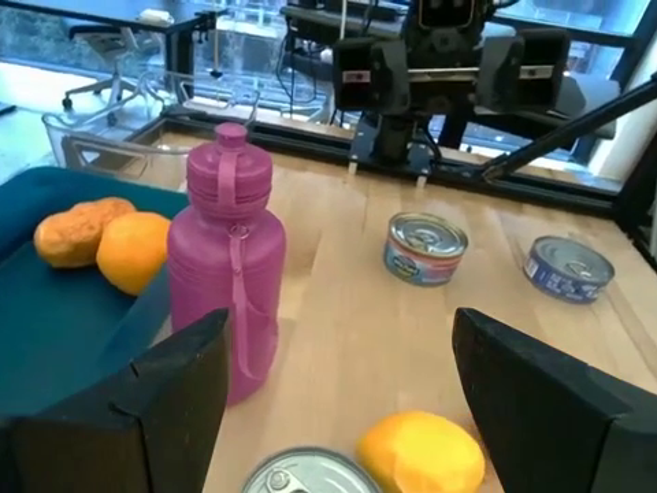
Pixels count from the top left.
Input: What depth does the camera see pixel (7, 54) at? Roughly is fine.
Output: 332 cm
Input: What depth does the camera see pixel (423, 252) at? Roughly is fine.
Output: 46 cm
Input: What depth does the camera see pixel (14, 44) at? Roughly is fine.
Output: 327 cm
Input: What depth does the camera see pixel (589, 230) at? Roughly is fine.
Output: 66 cm
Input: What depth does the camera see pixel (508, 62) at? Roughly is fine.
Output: 38 cm
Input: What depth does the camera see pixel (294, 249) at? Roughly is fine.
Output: 49 cm
